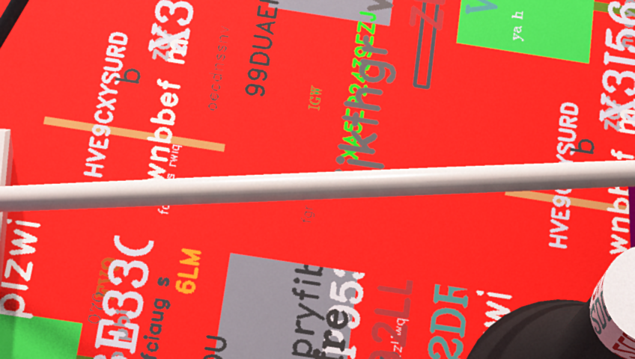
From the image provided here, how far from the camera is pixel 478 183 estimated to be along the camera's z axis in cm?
63.9

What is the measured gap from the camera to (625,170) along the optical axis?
65.9 cm

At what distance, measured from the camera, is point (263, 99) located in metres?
0.901

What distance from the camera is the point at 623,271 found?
1.835 ft

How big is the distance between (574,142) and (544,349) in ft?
0.977

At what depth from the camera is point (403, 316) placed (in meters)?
0.867

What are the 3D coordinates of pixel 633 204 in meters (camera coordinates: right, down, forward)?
(0.142, 0.011, 0.886)

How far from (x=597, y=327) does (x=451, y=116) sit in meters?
0.348

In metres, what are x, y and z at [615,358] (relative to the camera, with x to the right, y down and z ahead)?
(0.086, 0.052, 0.572)

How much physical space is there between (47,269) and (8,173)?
0.045m

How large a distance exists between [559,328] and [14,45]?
36.7 cm

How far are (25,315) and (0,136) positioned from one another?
0.256 ft

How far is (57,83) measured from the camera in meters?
0.895

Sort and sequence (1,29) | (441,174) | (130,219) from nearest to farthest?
(441,174), (1,29), (130,219)

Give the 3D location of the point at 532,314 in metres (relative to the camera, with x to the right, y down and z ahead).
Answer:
(0.071, 0.045, 0.655)

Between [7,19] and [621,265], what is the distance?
314mm

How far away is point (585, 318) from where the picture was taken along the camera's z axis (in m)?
0.579

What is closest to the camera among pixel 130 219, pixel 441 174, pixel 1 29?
pixel 441 174

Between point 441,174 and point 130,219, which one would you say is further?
point 130,219

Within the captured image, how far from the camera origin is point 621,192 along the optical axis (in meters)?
0.900

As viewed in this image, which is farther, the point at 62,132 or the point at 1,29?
the point at 62,132

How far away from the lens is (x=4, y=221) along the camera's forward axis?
849 millimetres
